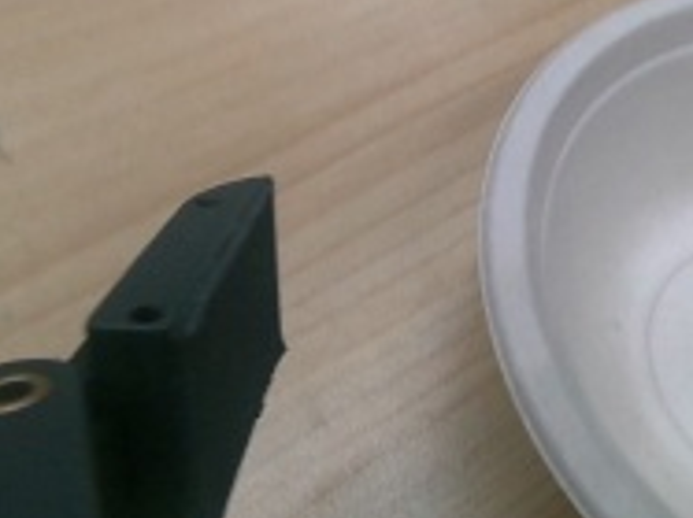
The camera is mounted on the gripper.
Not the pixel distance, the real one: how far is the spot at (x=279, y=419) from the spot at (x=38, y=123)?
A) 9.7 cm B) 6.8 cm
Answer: A
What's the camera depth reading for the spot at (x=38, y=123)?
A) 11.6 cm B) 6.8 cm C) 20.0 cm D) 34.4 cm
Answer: C
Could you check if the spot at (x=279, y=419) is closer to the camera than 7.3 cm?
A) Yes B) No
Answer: B
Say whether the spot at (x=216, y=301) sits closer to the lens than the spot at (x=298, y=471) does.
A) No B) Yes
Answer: B
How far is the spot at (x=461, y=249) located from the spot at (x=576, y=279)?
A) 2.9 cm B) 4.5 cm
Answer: A
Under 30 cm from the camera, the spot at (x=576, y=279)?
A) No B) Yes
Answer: B
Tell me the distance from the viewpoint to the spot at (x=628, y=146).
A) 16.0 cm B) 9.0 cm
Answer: A
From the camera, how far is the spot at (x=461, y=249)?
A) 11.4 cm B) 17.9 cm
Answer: B
